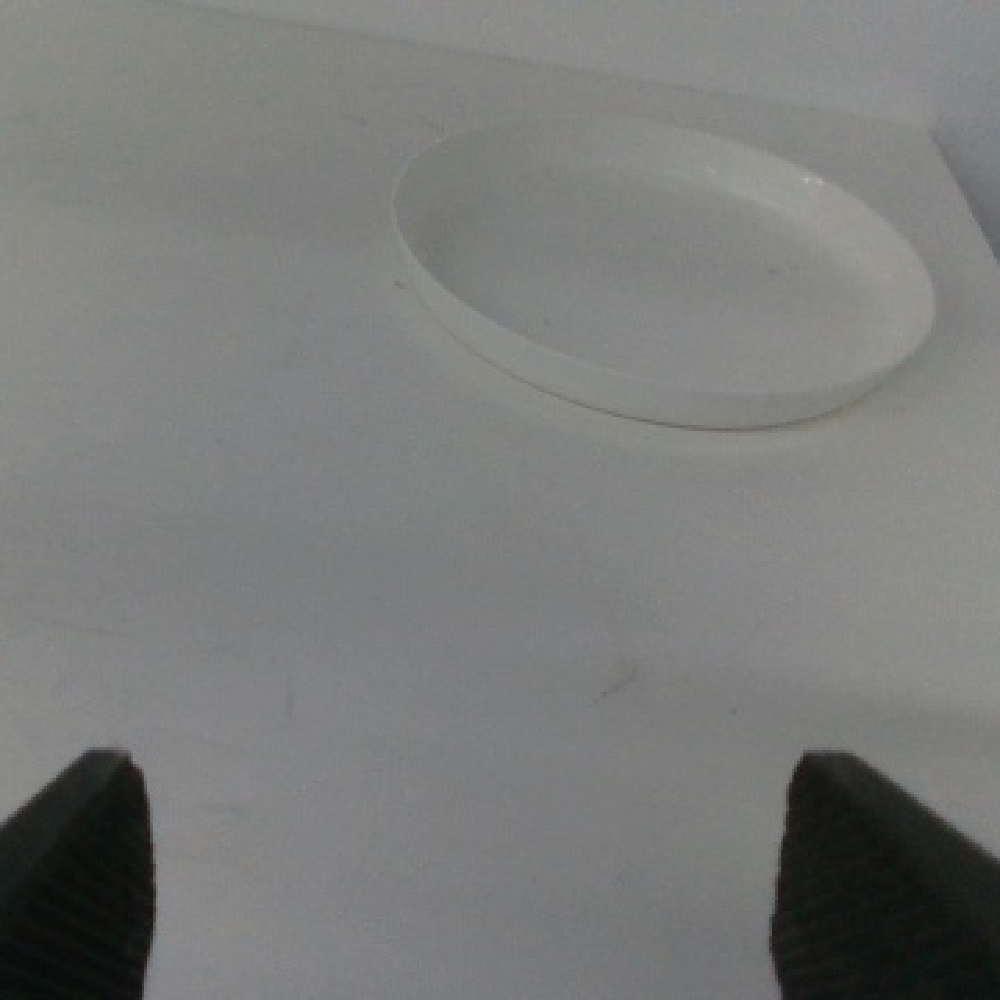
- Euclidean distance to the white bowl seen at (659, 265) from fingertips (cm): 35.8
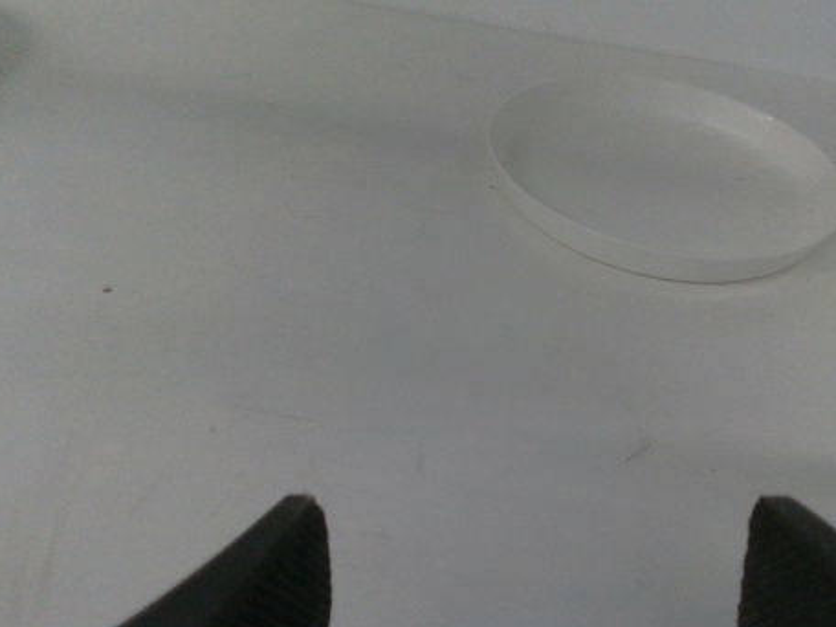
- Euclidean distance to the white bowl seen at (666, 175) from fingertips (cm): 35.8
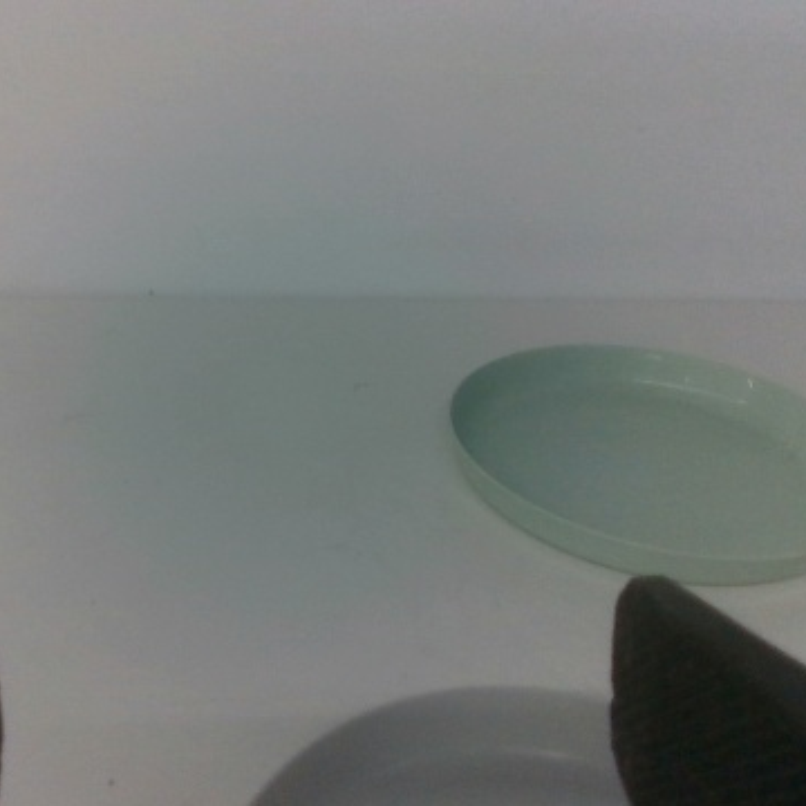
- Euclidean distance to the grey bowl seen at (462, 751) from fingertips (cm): 21.0
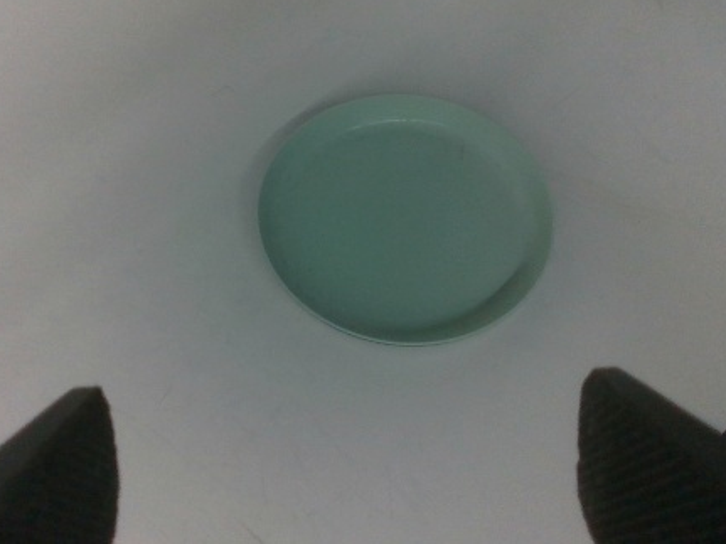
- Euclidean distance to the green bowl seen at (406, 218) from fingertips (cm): 38.6
